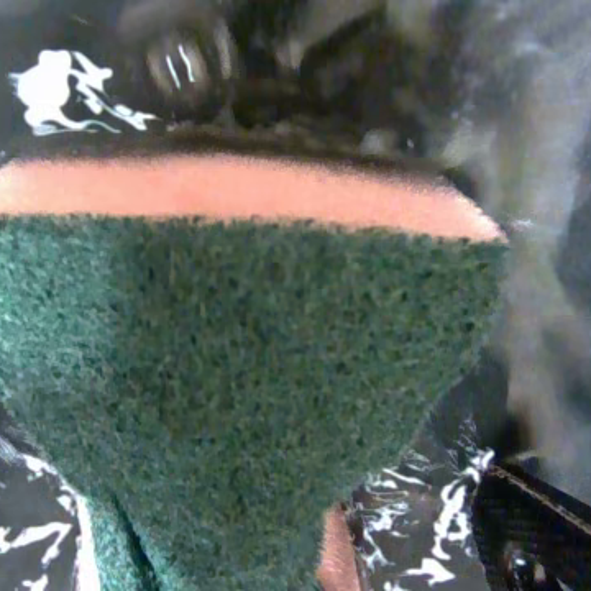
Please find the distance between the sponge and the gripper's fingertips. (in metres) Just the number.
0.053

